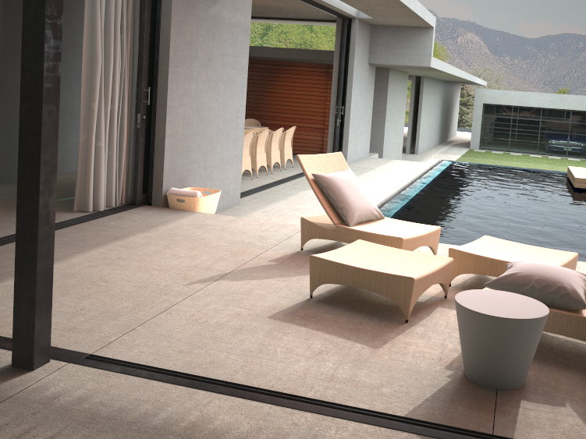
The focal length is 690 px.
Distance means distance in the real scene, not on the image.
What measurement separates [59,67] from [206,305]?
188 cm

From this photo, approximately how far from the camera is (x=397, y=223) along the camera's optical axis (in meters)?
6.11

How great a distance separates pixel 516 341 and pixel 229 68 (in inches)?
245

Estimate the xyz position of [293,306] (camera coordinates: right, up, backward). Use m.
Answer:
(0.01, -0.56, -4.57)

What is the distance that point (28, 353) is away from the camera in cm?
338

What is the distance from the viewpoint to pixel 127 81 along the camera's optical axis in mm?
7268

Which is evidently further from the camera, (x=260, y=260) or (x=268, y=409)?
(x=260, y=260)

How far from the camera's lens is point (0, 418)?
9.64ft

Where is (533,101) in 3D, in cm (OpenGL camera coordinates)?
(1067, 520, -2982)

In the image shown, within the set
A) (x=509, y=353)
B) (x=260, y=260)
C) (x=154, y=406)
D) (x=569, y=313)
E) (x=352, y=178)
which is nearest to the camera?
(x=154, y=406)

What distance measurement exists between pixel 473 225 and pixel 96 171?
16.4ft

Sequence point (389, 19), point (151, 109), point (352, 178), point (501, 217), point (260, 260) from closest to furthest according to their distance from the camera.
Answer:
1. point (260, 260)
2. point (352, 178)
3. point (151, 109)
4. point (501, 217)
5. point (389, 19)

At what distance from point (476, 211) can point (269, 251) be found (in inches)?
212

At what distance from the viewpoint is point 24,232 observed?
3277 millimetres

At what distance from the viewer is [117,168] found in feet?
24.1

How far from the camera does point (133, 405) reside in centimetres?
311

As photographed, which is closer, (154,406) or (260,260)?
(154,406)

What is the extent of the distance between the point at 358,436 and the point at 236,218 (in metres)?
4.49

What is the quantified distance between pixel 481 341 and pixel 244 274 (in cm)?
222

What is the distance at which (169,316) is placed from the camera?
4258mm

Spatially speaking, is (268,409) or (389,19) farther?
(389,19)

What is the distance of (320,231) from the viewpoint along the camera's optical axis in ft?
19.4

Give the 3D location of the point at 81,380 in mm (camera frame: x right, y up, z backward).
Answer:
(-966, -732, -3308)
